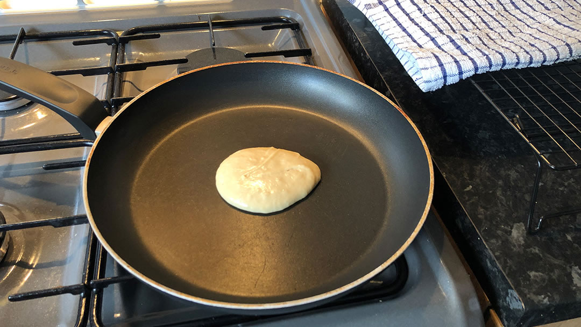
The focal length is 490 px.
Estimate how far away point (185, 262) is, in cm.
41.0
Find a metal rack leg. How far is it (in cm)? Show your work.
Position in the image: (534, 200)
Edges: (532, 233), (538, 156)
Size in the image = √((538 - 532)² + (233 - 156)²) = 77 px
True size ≈ 6.3 cm
Depth = focal length × true size / size in the image = 490 × 6.3 / 77 = 40.1 cm
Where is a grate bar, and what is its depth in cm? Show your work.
Position in the image: (48, 292)
Edges: (8, 298), (85, 288)
Size in the image = √((85 - 8)² + (298 - 288)²) = 78 px
True size ≈ 5.8 cm
Depth = focal length × true size / size in the image = 490 × 5.8 / 78 = 36.4 cm
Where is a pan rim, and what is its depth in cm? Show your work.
Position in the image: (265, 304)
Edges: (87, 211), (427, 211)
Size in the image = 427 - 87 = 340 px
True size ≈ 24.1 cm
Depth = focal length × true size / size in the image = 490 × 24.1 / 340 = 34.7 cm
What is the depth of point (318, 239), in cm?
42.7
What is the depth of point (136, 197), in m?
0.459
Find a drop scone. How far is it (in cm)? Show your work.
Position in the image: (266, 179)
Edges: (216, 182), (319, 175)
Size in the image = √((319 - 216)² + (182 - 175)²) = 103 px
True size ≈ 9.8 cm
Depth = focal length × true size / size in the image = 490 × 9.8 / 103 = 46.6 cm
